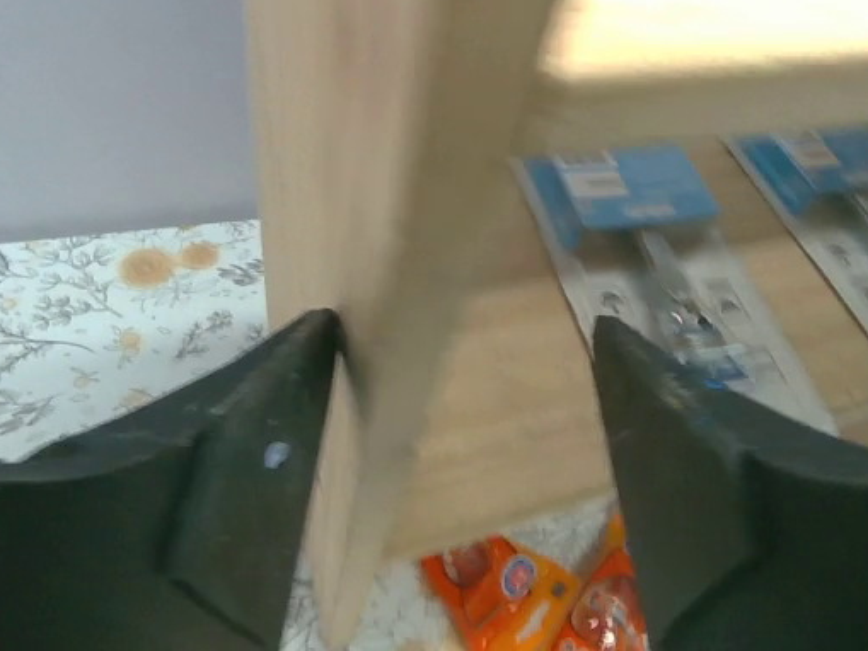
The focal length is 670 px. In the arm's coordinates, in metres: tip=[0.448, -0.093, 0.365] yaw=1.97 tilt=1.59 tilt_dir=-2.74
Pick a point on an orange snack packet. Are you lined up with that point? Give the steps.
Orange snack packet: pixel (507, 595)
Where the gripper would land if lowered vertically: (463, 328)
Gap right in the image ≈ 0.089 m
Gap up in the image ≈ 0.023 m, after correcting for the viewing angle (in raw pixels, the point is below the landing spot)
Image right, in the arm's axes = (cos(yaw), sin(yaw)) = (cos(1.97), sin(1.97)) = (-0.389, 0.921)
Image up, in the arm's axes = (-sin(yaw), cos(yaw)) = (-0.921, -0.389)
Move = gap right * image right + gap up * image up = 0.089 * (-0.389, 0.921) + 0.023 * (-0.921, -0.389) = (-0.056, 0.073) m
Target = tip + move = (0.448, -0.093) + (-0.056, 0.073) = (0.392, -0.020) m
Length of the move = sqrt((-0.056)^2 + 0.073^2) = 0.092 m
Lined up (within 0.02 m)? 0.092 >= 0.02, so no
